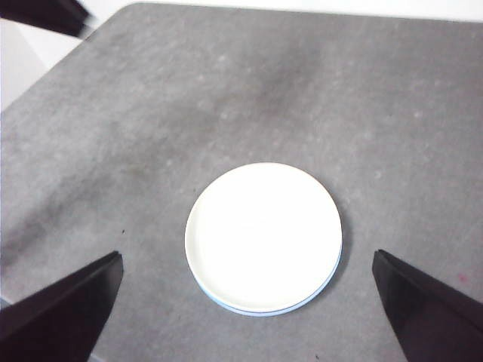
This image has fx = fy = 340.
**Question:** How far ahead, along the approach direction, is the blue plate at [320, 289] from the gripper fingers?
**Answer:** 22.1 cm

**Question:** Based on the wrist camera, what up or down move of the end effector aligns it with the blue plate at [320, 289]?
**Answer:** 19.2 cm down

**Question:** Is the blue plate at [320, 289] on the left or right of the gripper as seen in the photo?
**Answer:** right

